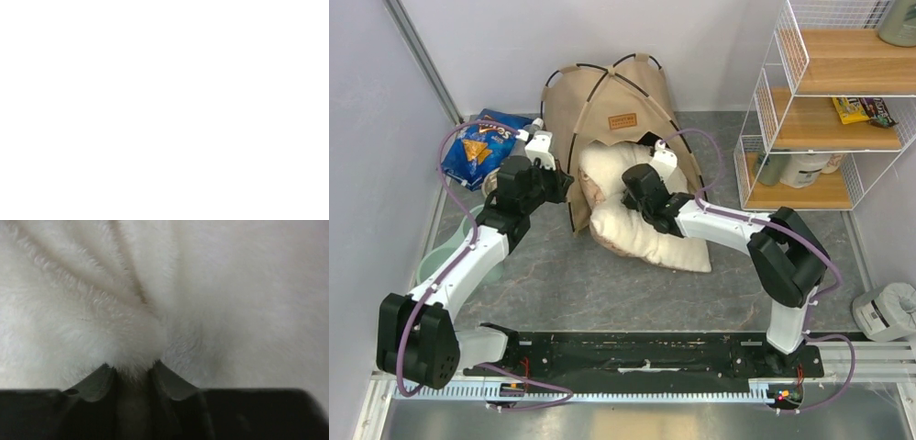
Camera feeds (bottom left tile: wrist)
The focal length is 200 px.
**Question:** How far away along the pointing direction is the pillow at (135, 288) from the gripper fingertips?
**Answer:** roughly 2.6cm

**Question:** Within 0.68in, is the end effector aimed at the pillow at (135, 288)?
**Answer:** no

